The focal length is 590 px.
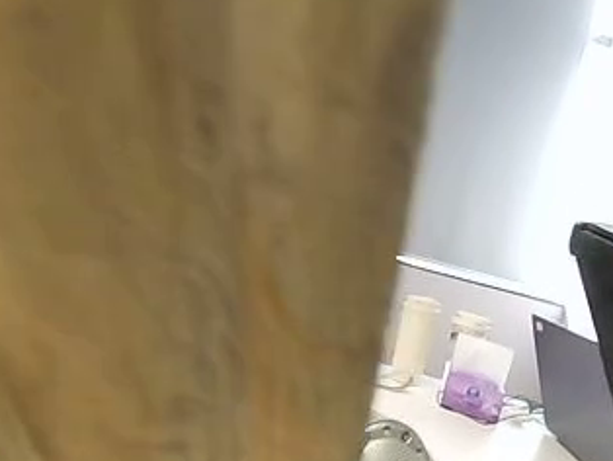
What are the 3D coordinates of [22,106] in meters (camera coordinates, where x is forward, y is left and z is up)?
(0.047, 0.022, 0.010)

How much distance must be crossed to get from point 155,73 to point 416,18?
0.068 feet

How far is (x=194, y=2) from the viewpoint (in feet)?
0.144

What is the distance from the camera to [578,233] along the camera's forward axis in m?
0.092

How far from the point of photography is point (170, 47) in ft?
0.148

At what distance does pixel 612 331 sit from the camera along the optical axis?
0.271ft

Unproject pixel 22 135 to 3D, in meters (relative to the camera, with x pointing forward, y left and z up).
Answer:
(0.048, 0.022, 0.008)

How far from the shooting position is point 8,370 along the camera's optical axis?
0.191ft

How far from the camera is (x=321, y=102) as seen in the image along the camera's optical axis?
1.86 inches

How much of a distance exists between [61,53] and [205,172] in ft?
0.046

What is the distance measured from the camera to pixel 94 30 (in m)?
0.045

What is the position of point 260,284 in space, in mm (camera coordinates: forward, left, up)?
(56, 4, -5)

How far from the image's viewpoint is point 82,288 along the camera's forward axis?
0.055m

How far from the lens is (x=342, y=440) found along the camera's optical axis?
0.224 feet

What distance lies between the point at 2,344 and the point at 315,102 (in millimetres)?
36

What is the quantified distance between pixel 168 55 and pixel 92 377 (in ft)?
0.105
